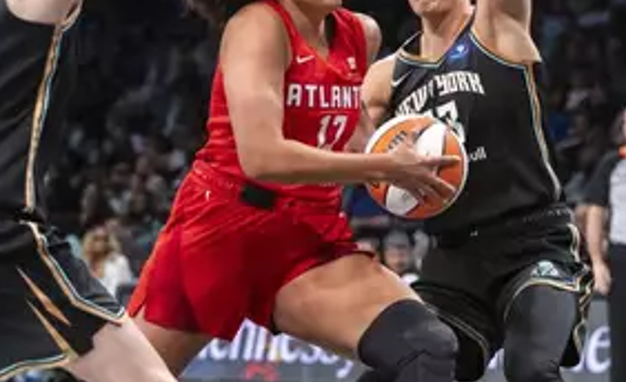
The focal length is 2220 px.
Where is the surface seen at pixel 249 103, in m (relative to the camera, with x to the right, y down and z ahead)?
(-0.18, -0.24, 6.18)

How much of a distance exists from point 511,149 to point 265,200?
2.80 ft

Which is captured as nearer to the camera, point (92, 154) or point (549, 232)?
point (549, 232)

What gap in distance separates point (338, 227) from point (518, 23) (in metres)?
0.90

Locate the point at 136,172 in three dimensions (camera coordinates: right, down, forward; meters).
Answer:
(-1.96, -0.21, 24.65)

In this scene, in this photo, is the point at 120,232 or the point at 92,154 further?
the point at 92,154

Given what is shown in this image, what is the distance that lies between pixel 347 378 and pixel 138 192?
21.4 ft

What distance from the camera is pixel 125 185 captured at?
24660mm

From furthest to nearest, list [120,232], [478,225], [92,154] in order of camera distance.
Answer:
1. [92,154]
2. [120,232]
3. [478,225]

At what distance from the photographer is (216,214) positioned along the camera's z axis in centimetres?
645

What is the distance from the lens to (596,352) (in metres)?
16.0

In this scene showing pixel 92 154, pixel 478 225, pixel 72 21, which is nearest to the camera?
pixel 72 21

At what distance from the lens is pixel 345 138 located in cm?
656

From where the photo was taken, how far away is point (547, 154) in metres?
6.90

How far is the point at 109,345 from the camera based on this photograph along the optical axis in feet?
18.1

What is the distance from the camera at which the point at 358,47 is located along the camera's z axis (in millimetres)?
6648

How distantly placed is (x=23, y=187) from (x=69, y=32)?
420 mm

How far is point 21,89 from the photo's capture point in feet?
18.2

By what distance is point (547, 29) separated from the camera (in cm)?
2628

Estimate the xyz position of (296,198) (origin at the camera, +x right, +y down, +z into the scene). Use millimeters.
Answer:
(-48, 22, 6421)

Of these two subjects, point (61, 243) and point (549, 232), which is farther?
point (549, 232)

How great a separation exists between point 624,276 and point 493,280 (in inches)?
298

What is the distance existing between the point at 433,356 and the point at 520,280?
68cm
